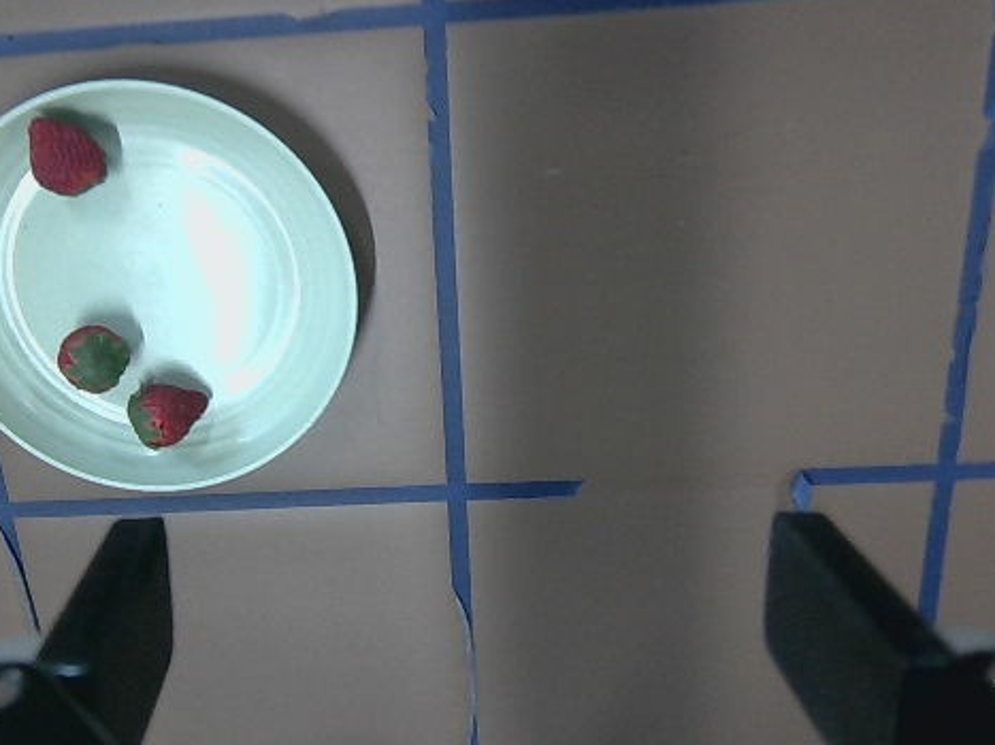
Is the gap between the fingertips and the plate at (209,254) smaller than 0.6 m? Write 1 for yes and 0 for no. 1
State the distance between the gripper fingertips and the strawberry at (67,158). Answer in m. 0.321 m
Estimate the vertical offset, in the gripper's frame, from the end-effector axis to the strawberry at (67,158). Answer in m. 0.043 m up
